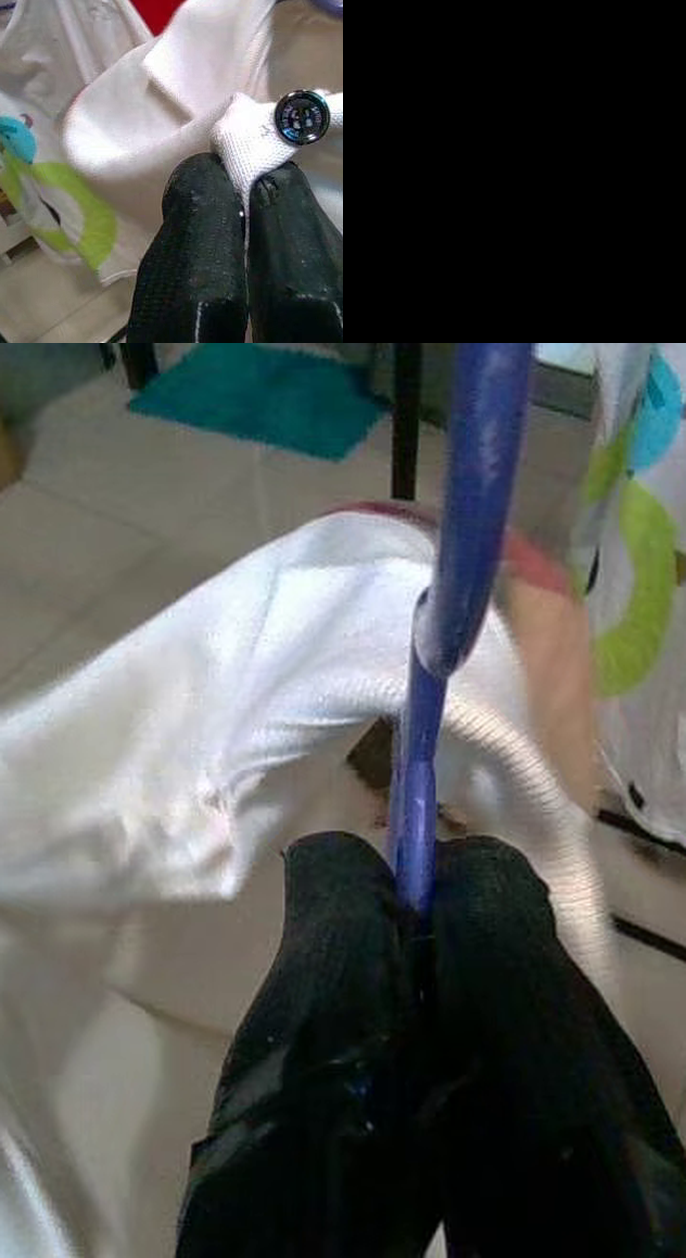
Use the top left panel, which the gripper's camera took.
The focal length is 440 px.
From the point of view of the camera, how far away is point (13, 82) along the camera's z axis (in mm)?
614

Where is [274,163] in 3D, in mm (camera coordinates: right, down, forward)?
(19, -1, 80)

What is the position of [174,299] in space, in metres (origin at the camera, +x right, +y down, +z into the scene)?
(0.000, 0.017, 0.060)

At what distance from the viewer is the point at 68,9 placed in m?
0.530

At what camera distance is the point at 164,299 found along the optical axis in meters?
0.061

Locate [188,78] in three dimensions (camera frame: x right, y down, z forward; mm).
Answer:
(6, -31, 147)

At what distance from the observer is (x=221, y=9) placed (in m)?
0.157

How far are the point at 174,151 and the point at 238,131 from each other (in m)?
0.033

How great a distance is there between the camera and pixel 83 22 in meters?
0.536

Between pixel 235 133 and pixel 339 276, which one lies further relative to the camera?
pixel 235 133

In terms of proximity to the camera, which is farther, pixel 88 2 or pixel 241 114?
pixel 88 2

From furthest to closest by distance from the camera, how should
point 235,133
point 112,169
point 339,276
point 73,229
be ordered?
point 73,229, point 112,169, point 235,133, point 339,276

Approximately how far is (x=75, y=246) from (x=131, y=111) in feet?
2.053

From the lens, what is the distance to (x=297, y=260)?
0.063 meters

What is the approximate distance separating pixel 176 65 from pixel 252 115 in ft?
0.252

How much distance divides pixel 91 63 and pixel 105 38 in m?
0.041

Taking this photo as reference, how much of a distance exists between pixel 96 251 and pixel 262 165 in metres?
0.708

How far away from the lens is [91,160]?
0.149 m

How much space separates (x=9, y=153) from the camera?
0.668 m

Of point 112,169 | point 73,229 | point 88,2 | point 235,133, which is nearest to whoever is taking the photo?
point 235,133

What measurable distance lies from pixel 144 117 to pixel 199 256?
0.313 feet

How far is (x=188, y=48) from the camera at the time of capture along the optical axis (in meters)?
0.159

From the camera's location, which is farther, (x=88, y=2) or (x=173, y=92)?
(x=88, y=2)
